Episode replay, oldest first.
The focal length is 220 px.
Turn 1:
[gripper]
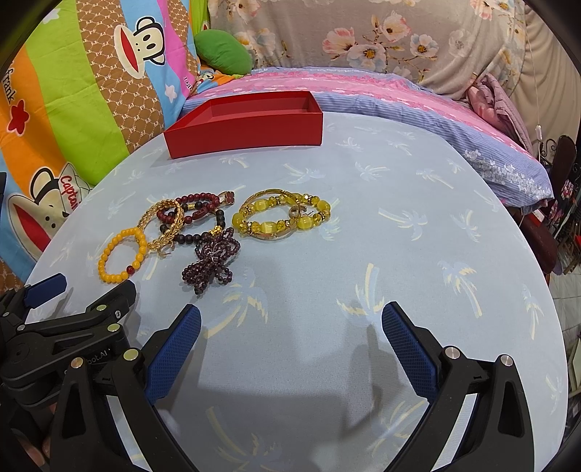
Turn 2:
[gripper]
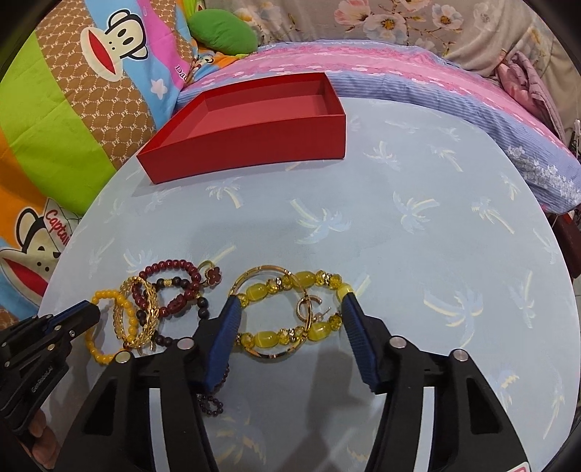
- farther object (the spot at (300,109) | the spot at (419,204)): spot at (300,109)
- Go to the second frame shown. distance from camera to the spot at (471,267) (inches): 5.1
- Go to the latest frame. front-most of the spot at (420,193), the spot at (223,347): spot at (223,347)
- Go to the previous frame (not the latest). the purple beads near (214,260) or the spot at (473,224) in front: purple beads near (214,260)
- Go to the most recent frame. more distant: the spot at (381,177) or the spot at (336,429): spot at (381,177)
